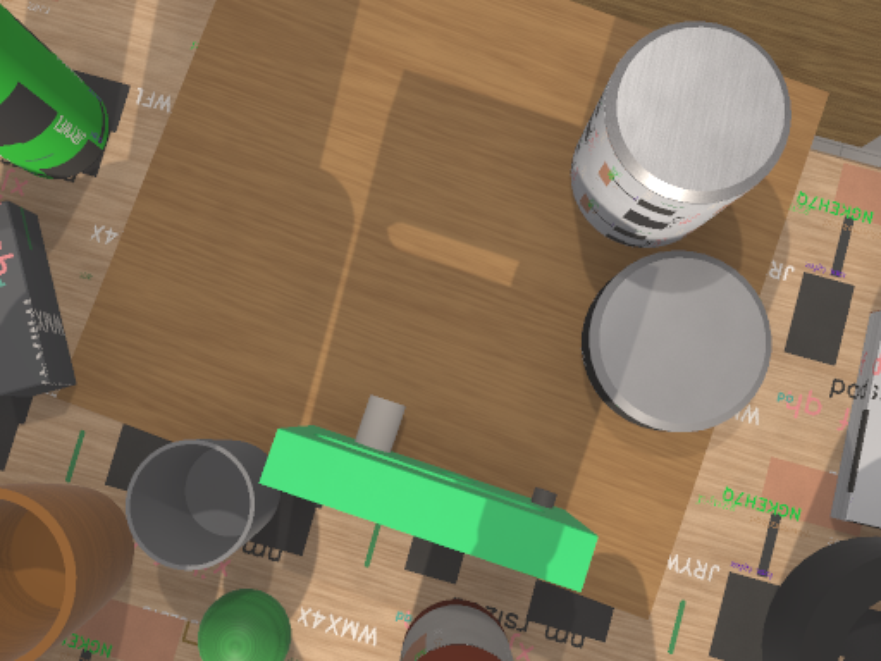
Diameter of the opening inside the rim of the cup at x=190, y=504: 49 millimetres
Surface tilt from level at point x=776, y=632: 90°
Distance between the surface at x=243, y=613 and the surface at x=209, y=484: 69 millimetres
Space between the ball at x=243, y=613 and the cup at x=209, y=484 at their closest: 21 millimetres
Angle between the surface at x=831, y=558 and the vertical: 0°
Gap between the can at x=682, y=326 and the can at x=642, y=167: 6 millimetres
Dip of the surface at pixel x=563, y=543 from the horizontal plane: 0°
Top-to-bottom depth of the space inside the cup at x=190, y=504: 77 millimetres
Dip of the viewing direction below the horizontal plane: 85°
